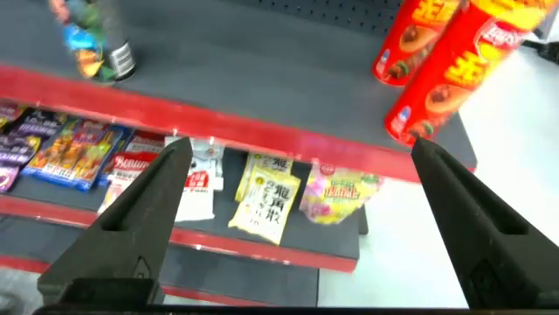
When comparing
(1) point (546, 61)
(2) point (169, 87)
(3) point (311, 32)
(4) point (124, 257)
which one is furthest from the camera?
(1) point (546, 61)

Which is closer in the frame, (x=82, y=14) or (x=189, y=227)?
(x=82, y=14)

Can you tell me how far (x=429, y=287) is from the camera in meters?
1.165

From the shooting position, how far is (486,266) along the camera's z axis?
0.260 feet

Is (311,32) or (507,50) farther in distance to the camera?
(311,32)

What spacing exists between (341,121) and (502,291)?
0.315m

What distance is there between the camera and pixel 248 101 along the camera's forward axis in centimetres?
36.9

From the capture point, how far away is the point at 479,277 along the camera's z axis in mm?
82

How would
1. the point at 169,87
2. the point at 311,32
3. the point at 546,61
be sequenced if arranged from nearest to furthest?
the point at 169,87
the point at 311,32
the point at 546,61

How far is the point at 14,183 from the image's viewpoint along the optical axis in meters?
0.670

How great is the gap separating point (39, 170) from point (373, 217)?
1.197 m

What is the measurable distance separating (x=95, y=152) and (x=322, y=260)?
0.627 metres

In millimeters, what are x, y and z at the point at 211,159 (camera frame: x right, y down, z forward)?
(-174, 5, 743)

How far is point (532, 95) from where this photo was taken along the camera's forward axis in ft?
6.650

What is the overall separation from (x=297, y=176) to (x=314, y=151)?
45.0 cm

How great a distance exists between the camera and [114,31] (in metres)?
0.298

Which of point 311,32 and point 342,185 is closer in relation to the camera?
point 311,32

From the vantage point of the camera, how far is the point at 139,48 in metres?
0.398

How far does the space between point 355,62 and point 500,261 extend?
1.466 ft

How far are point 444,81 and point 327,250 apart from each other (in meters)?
0.528

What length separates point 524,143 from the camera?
1797 mm

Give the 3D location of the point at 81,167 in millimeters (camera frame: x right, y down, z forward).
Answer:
(-473, 23, 688)

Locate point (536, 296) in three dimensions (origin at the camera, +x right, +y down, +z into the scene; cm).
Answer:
(5.7, 3.0, 6.4)
